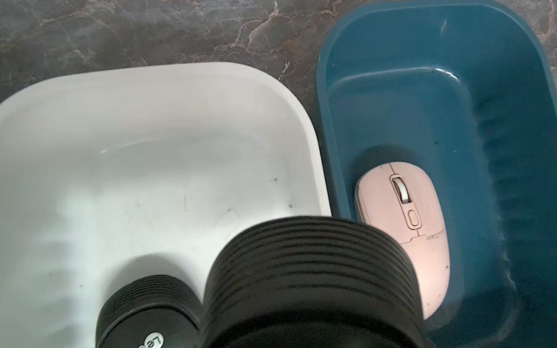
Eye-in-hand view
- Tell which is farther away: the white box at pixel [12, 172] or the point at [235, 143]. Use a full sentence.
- Between the white box at pixel [12, 172] and the point at [235, 143], the one lying at greater depth is the point at [235, 143].
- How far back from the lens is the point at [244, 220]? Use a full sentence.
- The z-distance from the camera to the point at [244, 220] is 0.220 m.
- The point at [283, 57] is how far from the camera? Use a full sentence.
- The point at [283, 57] appears at a camera distance of 0.246 m.
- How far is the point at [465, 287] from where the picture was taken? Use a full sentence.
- The z-distance from the camera to the point at [465, 287] is 0.230 m.
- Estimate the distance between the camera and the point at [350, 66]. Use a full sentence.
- The camera sees the point at [350, 66] at a depth of 0.234 m.
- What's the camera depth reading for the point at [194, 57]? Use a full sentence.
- The camera sees the point at [194, 57] at a depth of 0.239 m.
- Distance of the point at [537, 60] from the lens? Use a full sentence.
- In this image, the depth of the point at [537, 60] is roughly 0.199 m.
